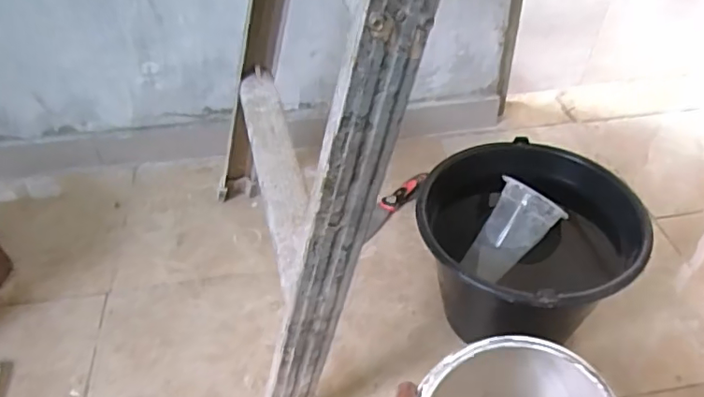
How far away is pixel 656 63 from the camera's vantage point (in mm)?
1394

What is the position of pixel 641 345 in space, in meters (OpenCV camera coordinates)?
(0.394, 0.200, 0.740)

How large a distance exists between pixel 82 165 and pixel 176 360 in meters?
0.454

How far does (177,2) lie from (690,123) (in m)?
1.000

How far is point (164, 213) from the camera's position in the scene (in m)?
0.953

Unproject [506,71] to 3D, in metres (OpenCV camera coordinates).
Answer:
(0.296, -0.241, 1.072)

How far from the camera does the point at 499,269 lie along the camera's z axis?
2.280ft

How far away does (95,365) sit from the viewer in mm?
741

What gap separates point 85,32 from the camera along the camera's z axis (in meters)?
0.891

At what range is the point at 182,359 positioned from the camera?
0.754m

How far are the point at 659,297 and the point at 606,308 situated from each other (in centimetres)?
8.7

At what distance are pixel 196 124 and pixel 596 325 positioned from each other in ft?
2.424

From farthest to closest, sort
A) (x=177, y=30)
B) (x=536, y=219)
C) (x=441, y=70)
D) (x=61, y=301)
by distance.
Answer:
(x=441, y=70)
(x=177, y=30)
(x=61, y=301)
(x=536, y=219)

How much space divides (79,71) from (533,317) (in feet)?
2.620

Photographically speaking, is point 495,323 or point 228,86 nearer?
point 495,323

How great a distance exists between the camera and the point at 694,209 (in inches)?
36.90

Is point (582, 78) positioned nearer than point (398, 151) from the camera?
No

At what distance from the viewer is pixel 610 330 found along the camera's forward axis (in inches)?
29.76

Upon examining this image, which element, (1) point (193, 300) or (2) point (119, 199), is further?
(2) point (119, 199)

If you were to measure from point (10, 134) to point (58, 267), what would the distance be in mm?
270

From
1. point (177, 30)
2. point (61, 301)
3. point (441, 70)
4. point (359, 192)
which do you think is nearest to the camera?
point (359, 192)

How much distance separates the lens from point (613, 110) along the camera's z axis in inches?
45.25

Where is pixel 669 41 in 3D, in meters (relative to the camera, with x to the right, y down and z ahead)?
(0.843, -0.414, 1.477)
